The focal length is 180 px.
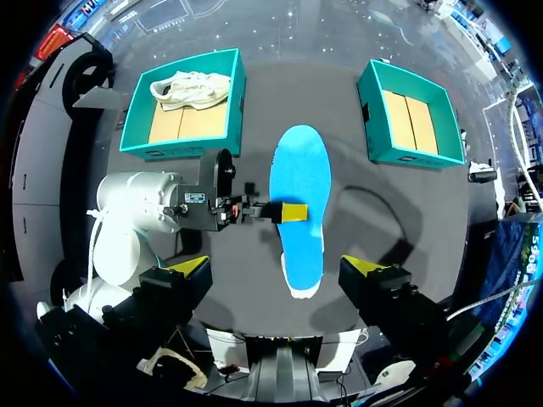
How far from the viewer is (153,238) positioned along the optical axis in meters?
0.520

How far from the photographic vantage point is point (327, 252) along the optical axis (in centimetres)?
49.6

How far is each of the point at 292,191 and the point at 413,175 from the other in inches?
20.69

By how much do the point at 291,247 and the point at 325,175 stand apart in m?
0.115

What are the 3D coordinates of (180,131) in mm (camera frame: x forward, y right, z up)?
(518, -312, 217)

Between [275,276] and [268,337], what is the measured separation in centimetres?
53.7

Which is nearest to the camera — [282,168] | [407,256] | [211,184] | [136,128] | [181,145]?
[211,184]

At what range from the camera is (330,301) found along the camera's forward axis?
48.9 cm

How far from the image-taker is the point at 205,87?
441 millimetres

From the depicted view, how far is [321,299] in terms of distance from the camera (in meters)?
0.491

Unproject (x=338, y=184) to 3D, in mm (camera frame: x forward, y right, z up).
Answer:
(501, 188, 33)

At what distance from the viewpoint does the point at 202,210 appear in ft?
0.716

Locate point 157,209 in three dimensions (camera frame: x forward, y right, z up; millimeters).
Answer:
(211, -160, -18)

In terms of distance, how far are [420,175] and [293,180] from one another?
1.826ft

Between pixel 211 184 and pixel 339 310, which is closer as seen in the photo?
pixel 211 184

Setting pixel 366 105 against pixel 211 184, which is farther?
pixel 366 105

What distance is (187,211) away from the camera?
21.9cm

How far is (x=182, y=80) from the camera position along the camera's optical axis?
41.5 cm

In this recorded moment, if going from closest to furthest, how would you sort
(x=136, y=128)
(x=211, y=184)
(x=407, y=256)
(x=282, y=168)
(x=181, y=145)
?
1. (x=211, y=184)
2. (x=282, y=168)
3. (x=181, y=145)
4. (x=136, y=128)
5. (x=407, y=256)

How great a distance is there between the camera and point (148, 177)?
0.224 metres

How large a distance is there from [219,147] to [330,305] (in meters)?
0.586

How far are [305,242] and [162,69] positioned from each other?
25.97 inches
